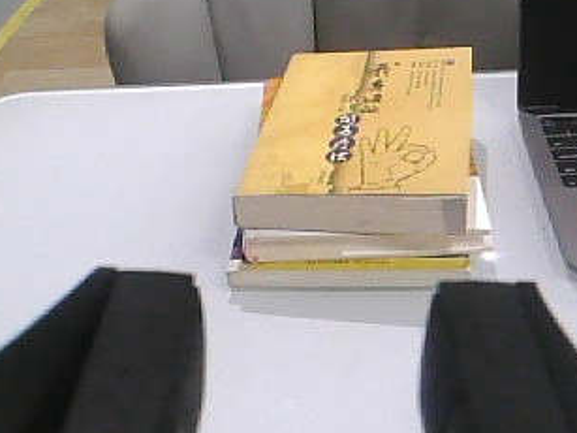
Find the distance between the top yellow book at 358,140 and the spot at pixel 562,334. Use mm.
Estimated: 520 mm.

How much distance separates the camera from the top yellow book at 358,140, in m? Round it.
Maybe 0.62 m.

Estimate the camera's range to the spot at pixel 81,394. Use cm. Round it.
It's 9 cm away.

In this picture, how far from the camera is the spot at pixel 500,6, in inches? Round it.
39 in.

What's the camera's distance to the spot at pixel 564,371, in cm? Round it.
Around 9 cm.

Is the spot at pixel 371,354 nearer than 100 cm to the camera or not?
yep

